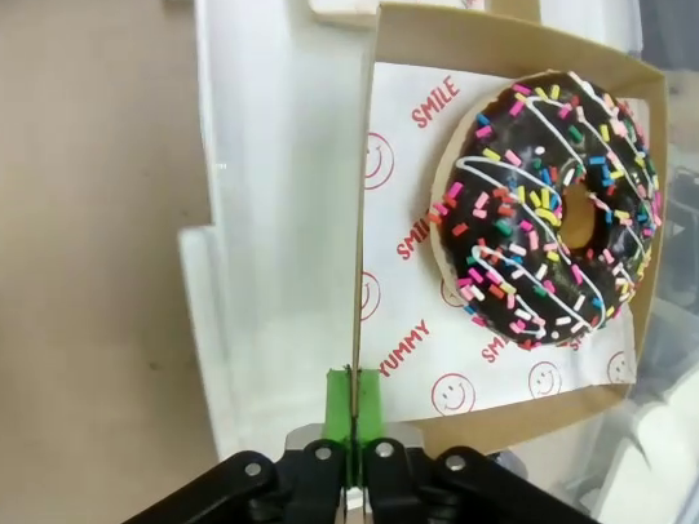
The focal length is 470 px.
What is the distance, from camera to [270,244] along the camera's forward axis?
0.693ft

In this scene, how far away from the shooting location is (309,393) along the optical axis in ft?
0.776

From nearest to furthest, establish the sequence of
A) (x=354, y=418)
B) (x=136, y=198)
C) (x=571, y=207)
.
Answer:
1. (x=354, y=418)
2. (x=571, y=207)
3. (x=136, y=198)

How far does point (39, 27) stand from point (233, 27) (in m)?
0.090

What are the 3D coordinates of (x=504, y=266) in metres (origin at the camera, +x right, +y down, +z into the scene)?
(0.046, 0.001, 0.133)

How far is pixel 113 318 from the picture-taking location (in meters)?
0.204

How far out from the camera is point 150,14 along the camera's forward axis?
0.170m

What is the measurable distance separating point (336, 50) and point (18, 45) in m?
0.146

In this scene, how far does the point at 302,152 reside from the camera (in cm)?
20.1

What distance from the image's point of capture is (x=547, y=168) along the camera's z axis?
13.0cm

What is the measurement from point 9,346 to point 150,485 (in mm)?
111

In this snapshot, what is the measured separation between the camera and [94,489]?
8.86 inches

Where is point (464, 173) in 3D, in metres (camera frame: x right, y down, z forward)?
(0.033, -0.025, 0.131)

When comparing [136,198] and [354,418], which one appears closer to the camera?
[354,418]

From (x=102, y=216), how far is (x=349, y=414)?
0.477 ft

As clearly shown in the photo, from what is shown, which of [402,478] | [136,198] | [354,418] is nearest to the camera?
[402,478]

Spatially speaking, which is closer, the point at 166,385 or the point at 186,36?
the point at 186,36

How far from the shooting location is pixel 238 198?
0.203m

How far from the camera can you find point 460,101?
15.3 cm

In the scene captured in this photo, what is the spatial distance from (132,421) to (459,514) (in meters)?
0.192

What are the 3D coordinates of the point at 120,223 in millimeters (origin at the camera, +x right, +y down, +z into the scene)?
(-102, -17, 194)

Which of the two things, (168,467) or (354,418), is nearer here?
(354,418)

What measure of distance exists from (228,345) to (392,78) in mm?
143
